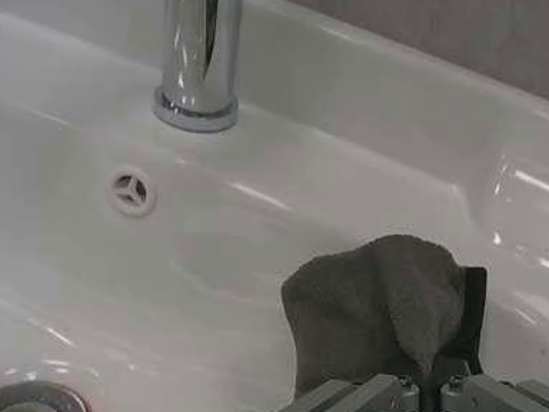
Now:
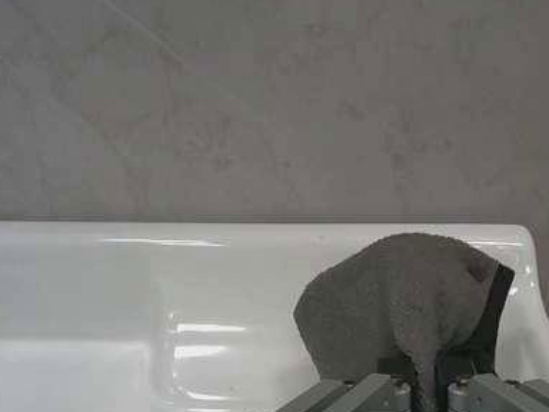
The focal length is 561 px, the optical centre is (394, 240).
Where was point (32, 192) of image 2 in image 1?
[414, 12]
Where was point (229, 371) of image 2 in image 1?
[539, 227]
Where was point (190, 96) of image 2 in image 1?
out of view
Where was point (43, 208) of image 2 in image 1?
[416, 29]
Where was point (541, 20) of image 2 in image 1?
out of view
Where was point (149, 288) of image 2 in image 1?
[484, 132]
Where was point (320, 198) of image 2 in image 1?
out of view
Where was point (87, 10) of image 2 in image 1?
out of view
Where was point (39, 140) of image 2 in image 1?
out of view
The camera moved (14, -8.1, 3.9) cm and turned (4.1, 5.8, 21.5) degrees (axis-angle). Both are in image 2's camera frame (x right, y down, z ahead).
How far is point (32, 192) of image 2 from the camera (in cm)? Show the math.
In image 1: (414, 12)
Lens distortion: small
With the camera's turn undone = (414, 12) rotated by (-4.1, -5.8, -21.5) degrees = (282, 74)
Shift in x = 282 − 32 = 250 px
Pixels from centre = 282 − 394 = -112 px
Depth = (focal length × move right − pixels from centre × move ahead) / shift = (561 × 14 − (-112) × 3.9) / 250 = (7854 − (-436.8)) / 250 = 8290.8 / 250 = 33.2 cm
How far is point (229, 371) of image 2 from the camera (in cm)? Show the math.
In image 1: (539, 227)
Lens distortion: small
With the camera's turn undone = (539, 227) rotated by (-4.1, -5.8, -21.5) degrees = (474, 225)
Shift in x = 474 − 229 = 245 px
Pixels from centre = 474 − 394 = 80 px
Depth = (focal length × move right − pixels from centre × move ahead) / shift = (561 × 14 − 80 × 3.9) / 245 = (7854 − 312) / 245 = 7542 / 245 = 30.8 cm
